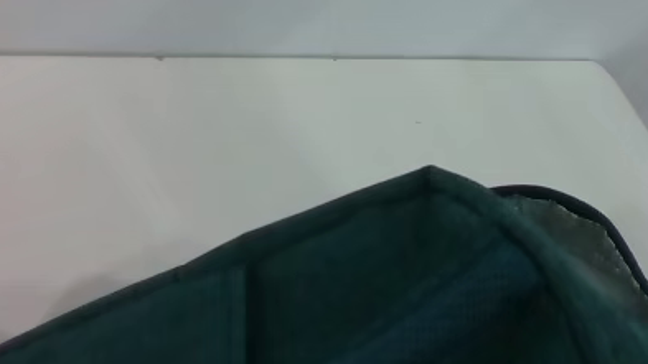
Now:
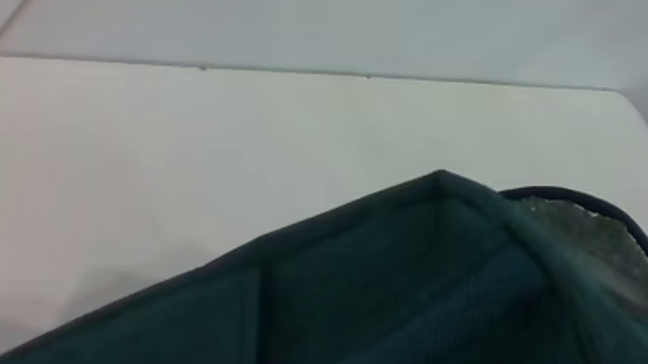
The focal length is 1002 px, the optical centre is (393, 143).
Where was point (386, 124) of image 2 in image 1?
[355, 106]
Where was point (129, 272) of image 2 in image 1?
[89, 273]
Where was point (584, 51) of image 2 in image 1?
[556, 23]
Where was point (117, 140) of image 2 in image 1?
[73, 137]
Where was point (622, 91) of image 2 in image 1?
[597, 61]
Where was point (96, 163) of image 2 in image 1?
[51, 162]
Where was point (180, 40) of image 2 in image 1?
[135, 30]
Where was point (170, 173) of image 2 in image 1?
[130, 168]
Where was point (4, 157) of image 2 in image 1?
out of view
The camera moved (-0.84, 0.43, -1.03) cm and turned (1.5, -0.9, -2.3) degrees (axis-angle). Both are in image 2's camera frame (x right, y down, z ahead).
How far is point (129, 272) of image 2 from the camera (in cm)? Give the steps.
In image 1: (89, 273)
Lens distortion: small
Without the rotation = (89, 273) rotated by (-1.5, 0.9, 2.3) degrees = (100, 287)
Disparity in x = 100 - 129 = -29 px
Pixels from centre = 100 - 393 = -293 px
Depth = (focal length × move right - pixels from centre × move ahead) / disparity = (1002 × (-0.84) - (-293) × (-1.03)) / (-29) = (-841.68 - 301.79) / (-29) = -1143.47 / (-29) = 39.4 cm
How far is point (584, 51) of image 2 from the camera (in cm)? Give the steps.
In image 1: (556, 23)
Lens distortion: small
Without the rotation = (556, 23) rotated by (-1.5, 0.9, 2.3) degrees = (576, 56)
Disparity in x = 576 - 584 = -8 px, too small to triangulate
Depth ≈ 74.2 cm
